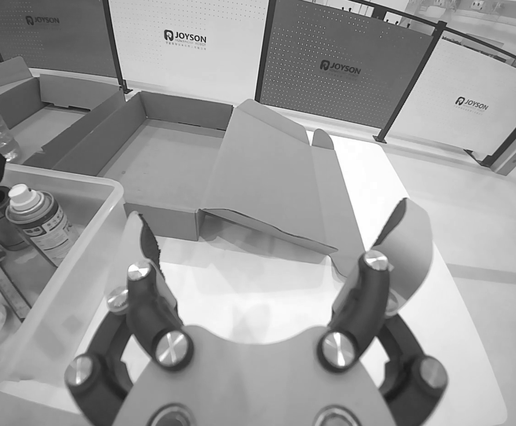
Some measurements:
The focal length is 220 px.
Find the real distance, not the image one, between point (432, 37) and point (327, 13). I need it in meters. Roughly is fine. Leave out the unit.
0.9
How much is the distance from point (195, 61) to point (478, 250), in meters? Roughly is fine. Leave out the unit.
2.9
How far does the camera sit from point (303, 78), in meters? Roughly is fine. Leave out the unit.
2.1
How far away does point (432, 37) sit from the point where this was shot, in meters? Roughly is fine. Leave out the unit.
1.7
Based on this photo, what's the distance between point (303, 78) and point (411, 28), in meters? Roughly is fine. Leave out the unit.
1.0
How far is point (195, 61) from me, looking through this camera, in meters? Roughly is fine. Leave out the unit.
2.1
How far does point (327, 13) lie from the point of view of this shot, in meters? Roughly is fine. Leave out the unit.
1.7
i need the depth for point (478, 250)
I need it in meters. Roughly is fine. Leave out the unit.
1.5
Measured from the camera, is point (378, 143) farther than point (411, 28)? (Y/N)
Y
